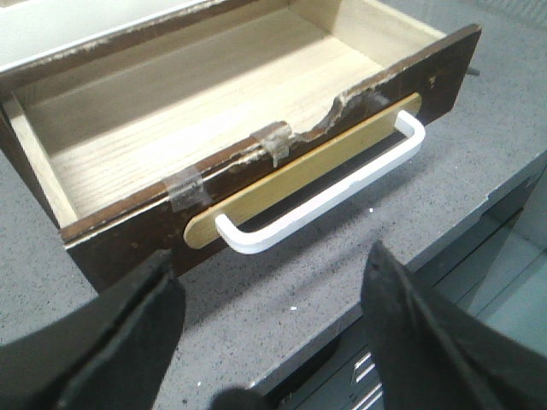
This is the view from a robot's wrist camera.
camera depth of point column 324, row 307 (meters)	0.37
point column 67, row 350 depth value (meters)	0.07
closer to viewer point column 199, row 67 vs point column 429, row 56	point column 429, row 56
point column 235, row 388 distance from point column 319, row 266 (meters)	0.13
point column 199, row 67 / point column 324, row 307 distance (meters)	0.26
